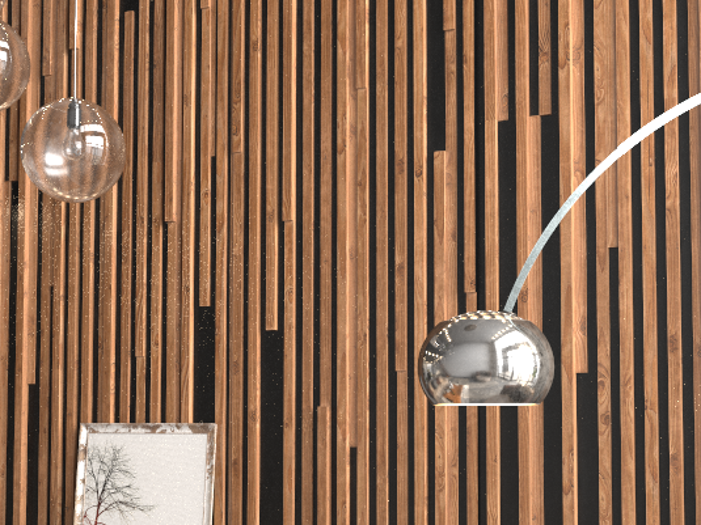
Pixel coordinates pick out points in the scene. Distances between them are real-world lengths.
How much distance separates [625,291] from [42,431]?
2760mm

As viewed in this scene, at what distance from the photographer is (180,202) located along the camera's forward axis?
509 centimetres

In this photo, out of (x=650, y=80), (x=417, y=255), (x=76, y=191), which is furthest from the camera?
(x=417, y=255)

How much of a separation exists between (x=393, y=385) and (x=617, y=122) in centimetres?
131

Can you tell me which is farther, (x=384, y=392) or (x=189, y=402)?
(x=189, y=402)

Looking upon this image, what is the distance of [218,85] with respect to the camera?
5071 mm

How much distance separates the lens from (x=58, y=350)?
5276 millimetres

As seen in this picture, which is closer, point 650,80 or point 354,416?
point 650,80

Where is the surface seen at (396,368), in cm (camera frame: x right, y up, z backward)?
(18, -42, -452)

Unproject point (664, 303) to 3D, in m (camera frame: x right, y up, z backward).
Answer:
(1.12, -0.15, -4.11)

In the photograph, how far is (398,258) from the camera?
457 cm

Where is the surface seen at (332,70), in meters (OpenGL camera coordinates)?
(-0.08, 0.79, -4.84)

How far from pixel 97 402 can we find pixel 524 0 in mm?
2537

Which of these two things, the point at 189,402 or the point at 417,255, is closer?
the point at 417,255

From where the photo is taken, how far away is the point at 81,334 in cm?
526

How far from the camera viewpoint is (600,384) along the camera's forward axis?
416 cm

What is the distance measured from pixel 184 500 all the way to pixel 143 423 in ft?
1.32

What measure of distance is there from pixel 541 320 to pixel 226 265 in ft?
4.68

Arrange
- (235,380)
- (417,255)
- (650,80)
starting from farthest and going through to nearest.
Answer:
(235,380) → (417,255) → (650,80)

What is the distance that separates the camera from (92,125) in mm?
2601

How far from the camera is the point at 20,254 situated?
543 cm

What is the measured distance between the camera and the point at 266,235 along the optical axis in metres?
4.86

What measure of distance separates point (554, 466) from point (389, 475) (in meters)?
0.67
